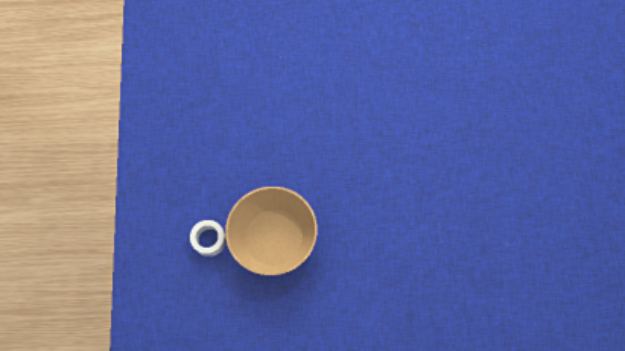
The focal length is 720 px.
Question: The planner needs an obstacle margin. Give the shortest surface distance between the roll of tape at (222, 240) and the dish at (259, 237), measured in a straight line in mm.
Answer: 11 millimeters

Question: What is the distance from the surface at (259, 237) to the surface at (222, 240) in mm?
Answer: 52 millimeters

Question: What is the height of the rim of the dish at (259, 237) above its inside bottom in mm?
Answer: 39 millimeters

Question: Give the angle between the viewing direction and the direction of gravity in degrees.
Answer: 20°

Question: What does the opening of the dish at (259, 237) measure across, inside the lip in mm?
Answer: 118 millimeters

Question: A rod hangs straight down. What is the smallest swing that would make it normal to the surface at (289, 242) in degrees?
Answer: 0°

